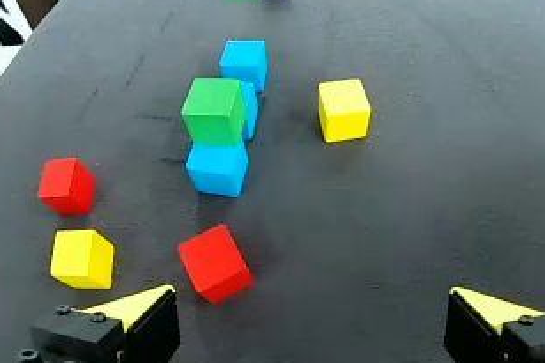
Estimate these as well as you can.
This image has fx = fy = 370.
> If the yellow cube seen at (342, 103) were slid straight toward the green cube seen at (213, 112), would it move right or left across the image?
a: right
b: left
b
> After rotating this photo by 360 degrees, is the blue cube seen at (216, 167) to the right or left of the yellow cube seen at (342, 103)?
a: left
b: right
a
